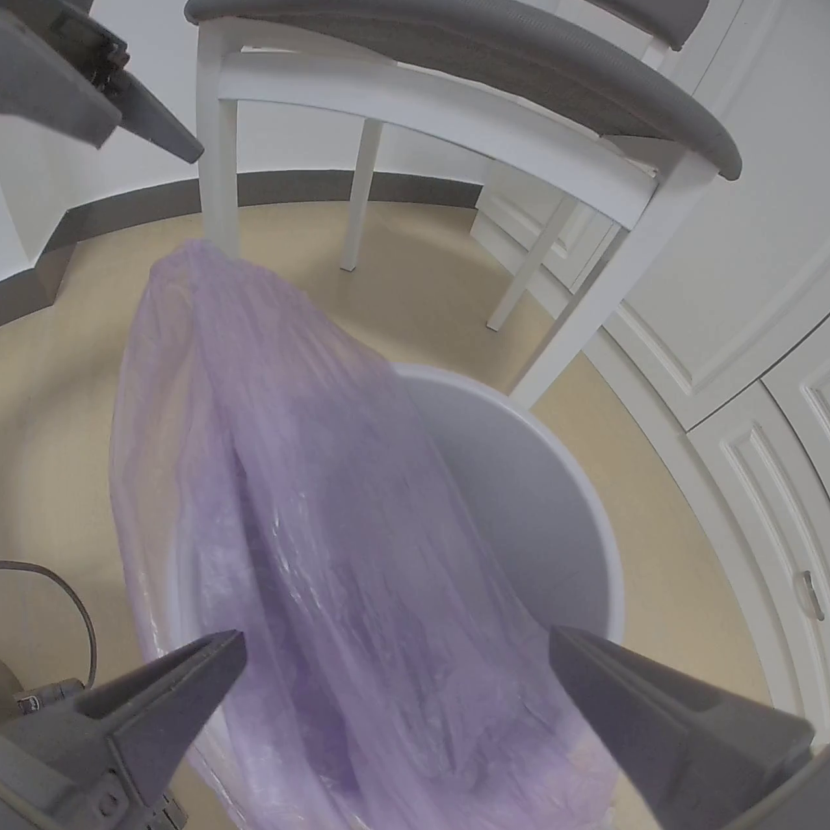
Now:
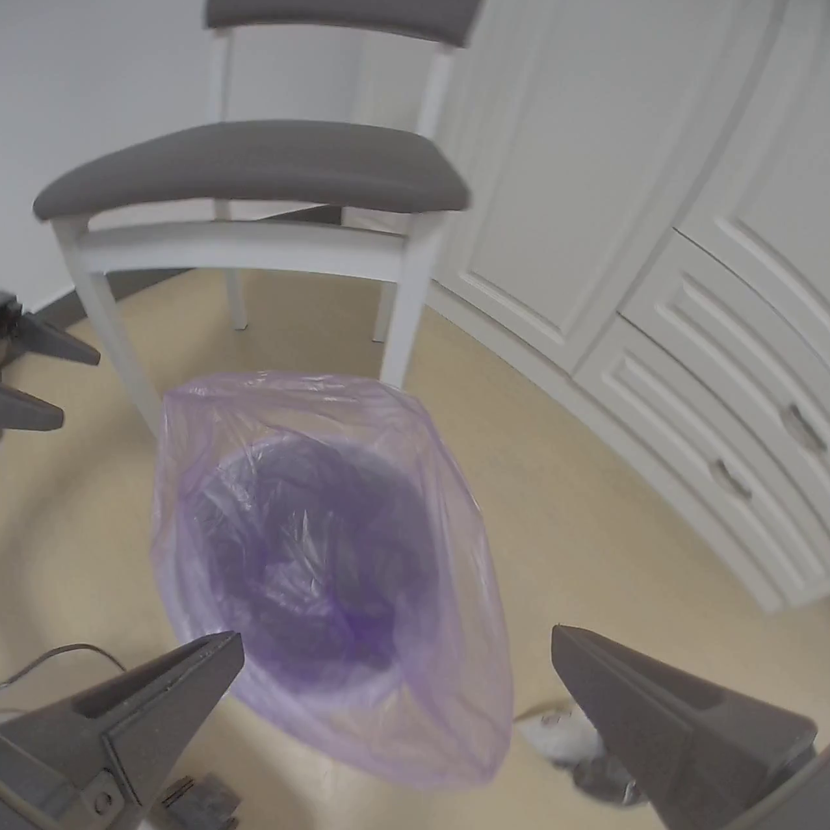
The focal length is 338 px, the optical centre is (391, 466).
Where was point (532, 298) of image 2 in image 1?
[671, 335]
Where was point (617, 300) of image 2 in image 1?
[763, 366]
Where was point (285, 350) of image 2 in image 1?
[390, 307]
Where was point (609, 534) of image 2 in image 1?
[681, 617]
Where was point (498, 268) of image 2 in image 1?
[642, 293]
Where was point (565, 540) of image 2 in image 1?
[641, 611]
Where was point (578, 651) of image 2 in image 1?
on the gripper
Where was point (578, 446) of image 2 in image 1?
[671, 511]
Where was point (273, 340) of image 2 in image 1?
[380, 293]
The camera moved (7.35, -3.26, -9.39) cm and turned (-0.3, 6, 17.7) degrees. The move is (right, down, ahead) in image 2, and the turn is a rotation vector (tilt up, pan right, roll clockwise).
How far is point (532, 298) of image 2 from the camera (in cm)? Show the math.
Match in image 1: (671, 335)
Lens distortion: too large to triangulate
Depth ≈ 63.6 cm
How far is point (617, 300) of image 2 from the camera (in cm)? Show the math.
Match in image 1: (763, 366)
Lens distortion: too large to triangulate
Depth ≈ 50.8 cm
